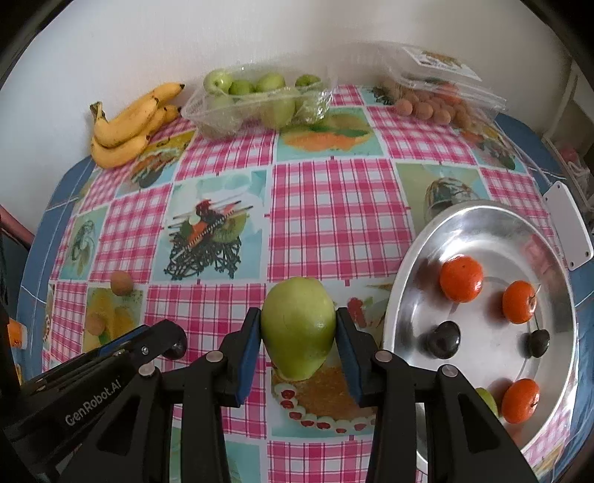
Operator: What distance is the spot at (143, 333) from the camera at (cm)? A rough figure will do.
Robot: Approximately 11 cm
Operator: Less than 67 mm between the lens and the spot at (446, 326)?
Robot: No
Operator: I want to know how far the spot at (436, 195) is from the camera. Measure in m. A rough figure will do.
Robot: Approximately 0.19 m
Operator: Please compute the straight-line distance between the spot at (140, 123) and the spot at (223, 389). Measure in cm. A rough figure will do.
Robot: Approximately 38 cm
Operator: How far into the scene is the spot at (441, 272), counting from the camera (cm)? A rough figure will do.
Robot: Approximately 15 cm
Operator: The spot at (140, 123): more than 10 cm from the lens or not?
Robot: Yes
